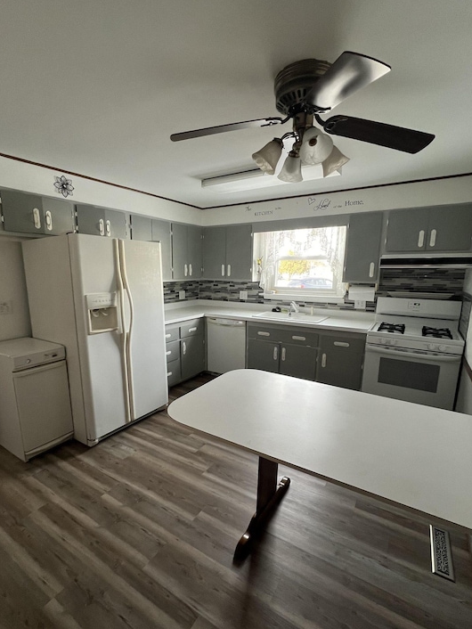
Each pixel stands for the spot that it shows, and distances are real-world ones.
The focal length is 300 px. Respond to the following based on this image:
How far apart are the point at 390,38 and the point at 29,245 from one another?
2.80m

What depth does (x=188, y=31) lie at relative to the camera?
115 cm

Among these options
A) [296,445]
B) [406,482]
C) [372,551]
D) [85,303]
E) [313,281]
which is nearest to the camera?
[406,482]

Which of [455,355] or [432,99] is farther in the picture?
[455,355]

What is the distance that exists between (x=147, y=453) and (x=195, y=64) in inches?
101

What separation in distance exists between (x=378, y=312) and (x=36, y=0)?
3369mm

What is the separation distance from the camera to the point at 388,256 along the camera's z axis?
3153 millimetres

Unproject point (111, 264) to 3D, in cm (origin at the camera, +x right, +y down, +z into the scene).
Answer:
(-106, -41, 249)

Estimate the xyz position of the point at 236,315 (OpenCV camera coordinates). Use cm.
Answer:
(-1, 4, 380)

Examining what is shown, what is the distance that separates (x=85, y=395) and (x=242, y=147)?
7.58 ft

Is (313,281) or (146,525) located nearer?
(146,525)

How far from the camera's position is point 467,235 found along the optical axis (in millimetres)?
2821

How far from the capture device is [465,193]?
2.81 m

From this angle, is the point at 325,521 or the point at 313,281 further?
the point at 313,281

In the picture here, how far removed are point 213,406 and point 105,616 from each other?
1035 millimetres

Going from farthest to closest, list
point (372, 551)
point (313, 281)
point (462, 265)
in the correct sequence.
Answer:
point (313, 281) > point (462, 265) > point (372, 551)

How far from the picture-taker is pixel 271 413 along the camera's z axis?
136 cm

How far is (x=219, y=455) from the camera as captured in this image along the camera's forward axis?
7.88 feet

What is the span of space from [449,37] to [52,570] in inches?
116

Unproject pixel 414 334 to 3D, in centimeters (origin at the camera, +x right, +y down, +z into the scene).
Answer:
(165, 20, 279)

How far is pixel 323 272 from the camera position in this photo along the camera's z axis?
384 cm

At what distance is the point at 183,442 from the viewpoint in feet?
8.44

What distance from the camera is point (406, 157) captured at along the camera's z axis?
242cm
